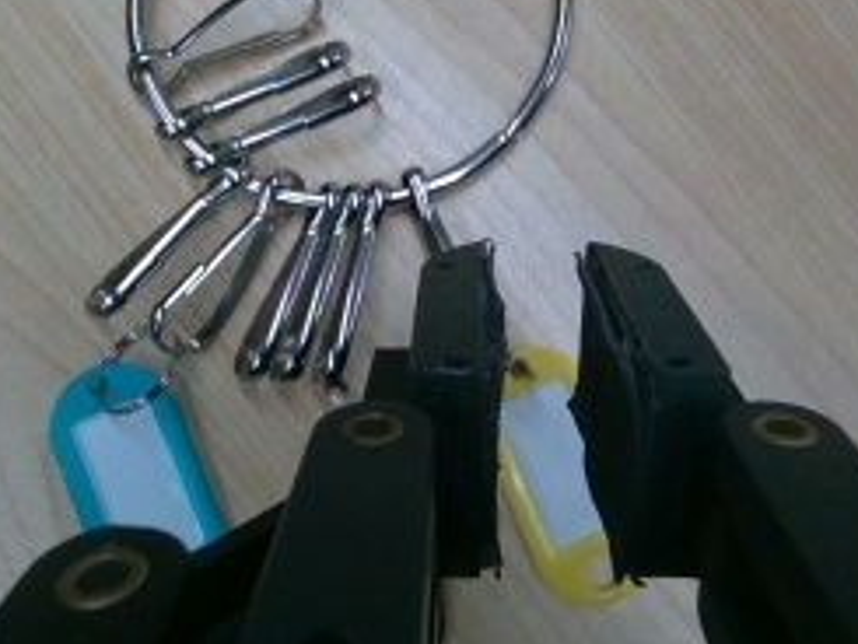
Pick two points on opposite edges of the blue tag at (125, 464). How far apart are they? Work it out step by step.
Real span ≈ 2.2 cm
Edges: (68, 486), (192, 439)
Apparent span = √((192 - 68)² + (486 - 439)²) = 133 px
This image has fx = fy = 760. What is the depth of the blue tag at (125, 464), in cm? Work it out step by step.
Distance from the camera = focal length · real span / apparent span = 760 · 2.2 / 133 = 12.6 cm
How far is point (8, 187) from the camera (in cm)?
14.1
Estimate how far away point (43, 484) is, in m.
0.133
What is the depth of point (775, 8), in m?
0.158
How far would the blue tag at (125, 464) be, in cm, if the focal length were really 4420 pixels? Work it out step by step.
Distance from the camera = focal length · real span / apparent span = 4420 · 2.2 / 133 = 73.1 cm
